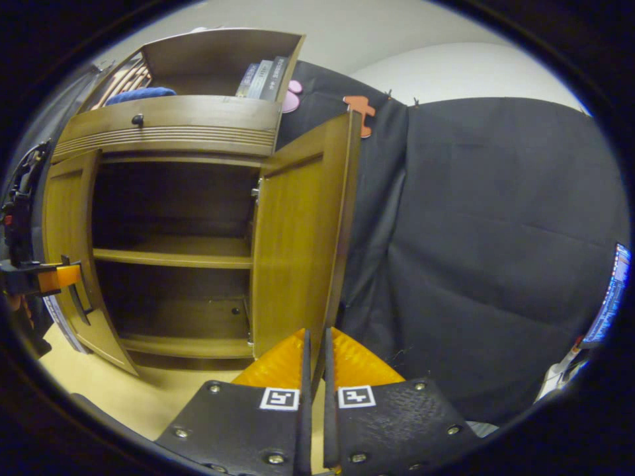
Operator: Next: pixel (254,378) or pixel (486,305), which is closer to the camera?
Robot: Pixel (254,378)
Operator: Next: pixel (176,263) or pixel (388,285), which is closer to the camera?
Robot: Pixel (176,263)
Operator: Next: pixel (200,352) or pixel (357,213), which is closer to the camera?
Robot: Pixel (200,352)
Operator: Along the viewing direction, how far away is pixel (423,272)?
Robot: 0.832 m
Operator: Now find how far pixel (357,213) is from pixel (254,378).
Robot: 0.904 m
